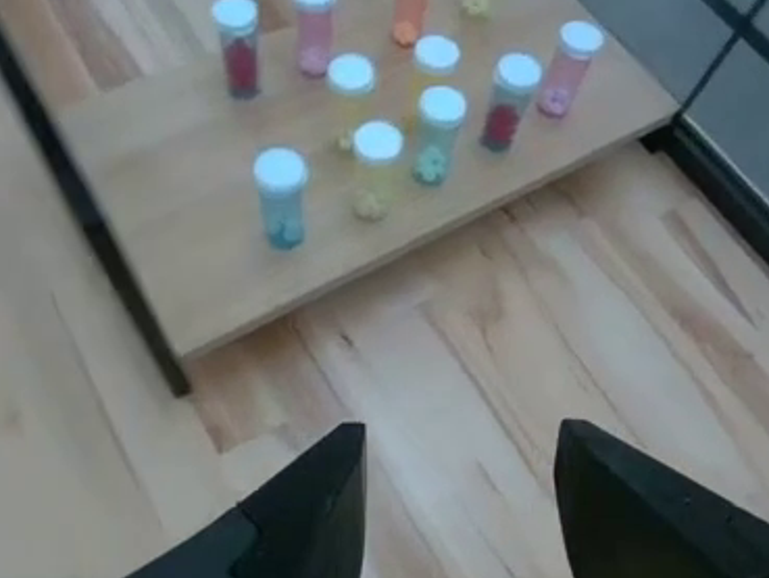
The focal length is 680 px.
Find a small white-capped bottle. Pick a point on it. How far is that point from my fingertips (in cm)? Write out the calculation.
Where the fingertips would meet: pixel (469, 446), depth ≈ 10.9 cm
Small white-capped bottle: pixel (440, 101), depth ≈ 38.8 cm
Ahead = object depth - fingertip depth = 38.8 - 10.9 = 27.9 cm
Right of the fingertips ≈ 1.1 cm
Down from the fingertips ≈ -15.1 cm
Straight-line distance = √(ahead² + right² + down²) = √(27.9² + 1.1² + (-15.1)²) = 31.7 cm
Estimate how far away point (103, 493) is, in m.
0.373
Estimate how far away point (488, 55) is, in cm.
50.0
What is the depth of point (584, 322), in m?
0.462
